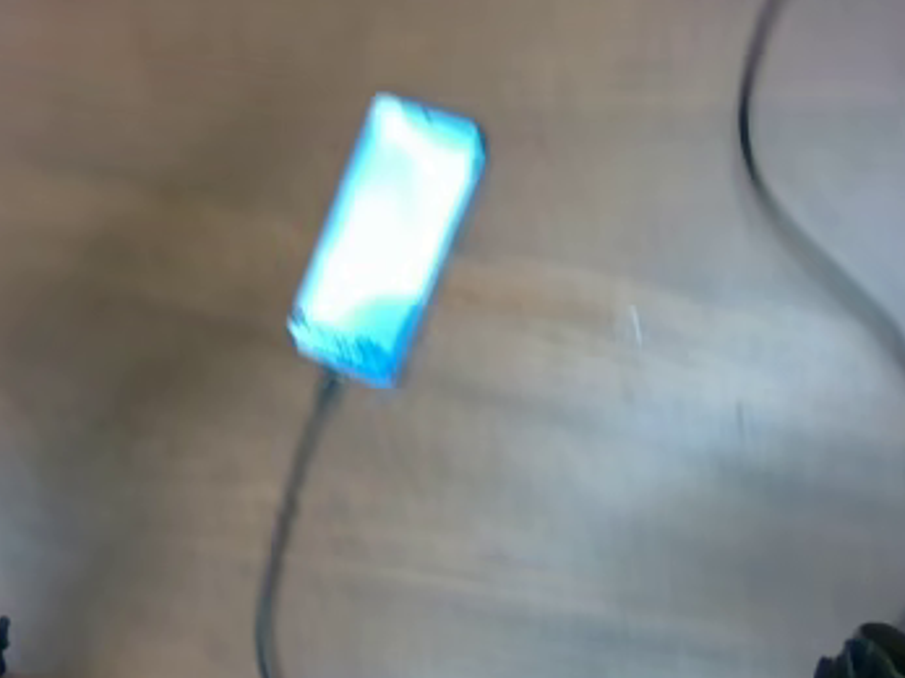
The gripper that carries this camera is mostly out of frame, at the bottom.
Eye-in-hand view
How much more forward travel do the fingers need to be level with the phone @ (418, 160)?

about 17.0 in

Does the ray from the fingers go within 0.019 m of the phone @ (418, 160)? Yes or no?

no

